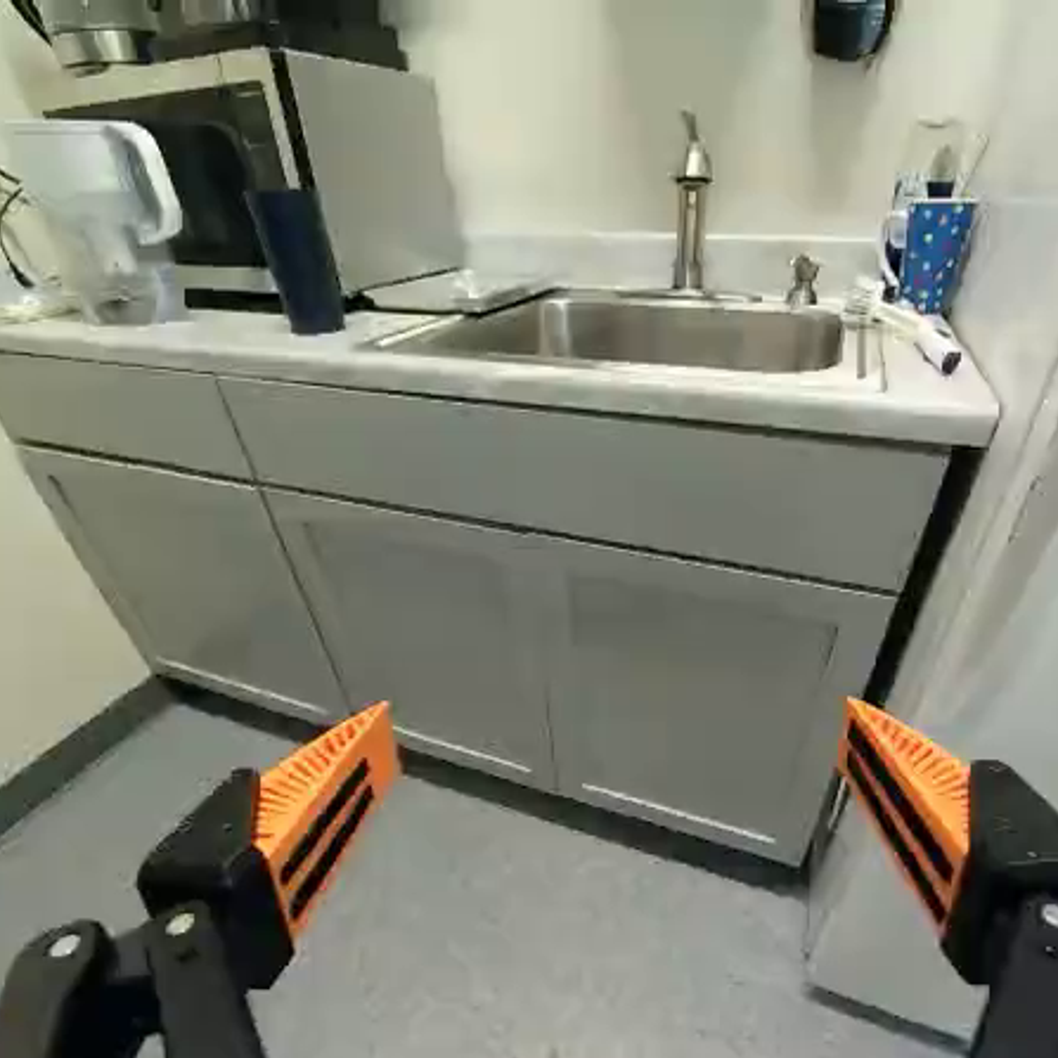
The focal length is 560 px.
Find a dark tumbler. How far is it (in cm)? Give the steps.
Location: (294, 256)
Endpoints: (268, 269), (329, 250)
Apparent span = √((329 - 268)² + (269 - 250)²) = 64 px
Actual span ≈ 8.0 cm
Depth = focal length · actual span / apparent span = 560 · 8.0 / 64 = 70.0 cm
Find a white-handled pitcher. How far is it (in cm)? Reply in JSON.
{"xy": [100, 214], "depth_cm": 73.3}
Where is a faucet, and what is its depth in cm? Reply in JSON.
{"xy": [692, 202], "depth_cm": 90.8}
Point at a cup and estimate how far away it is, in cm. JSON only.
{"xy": [938, 256], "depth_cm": 76.4}
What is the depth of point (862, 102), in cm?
82.5
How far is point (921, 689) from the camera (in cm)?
54.7
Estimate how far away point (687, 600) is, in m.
0.70
